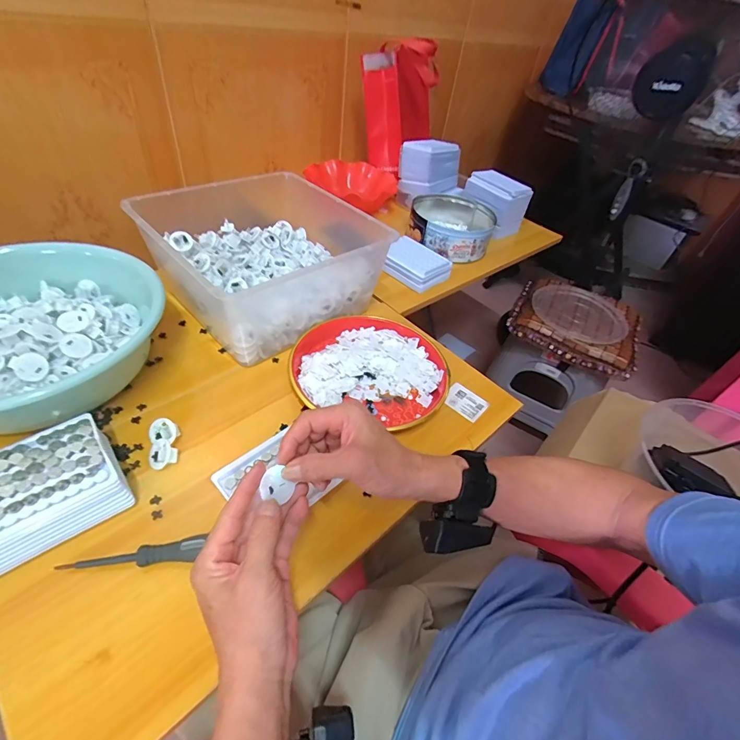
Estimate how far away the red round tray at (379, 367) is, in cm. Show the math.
Endpoints: (293, 349), (447, 393)
True span ≈ 23.9 cm
Span in pixels = √((447 - 293)² + (393 - 349)²) = 160 px
Focal length ≈ 390 px
Depth = focal length · true span / span in pixels = 390 · 23.9 / 160 = 58.3 cm
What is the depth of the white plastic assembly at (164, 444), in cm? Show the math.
Endpoints: (162, 417), (163, 469)
True span ≈ 5.9 cm
Span in pixels = √((163 - 162)² + (469 - 417)²) = 52 px
Depth = focal length · true span / span in pixels = 390 · 5.9 / 52 = 44.2 cm
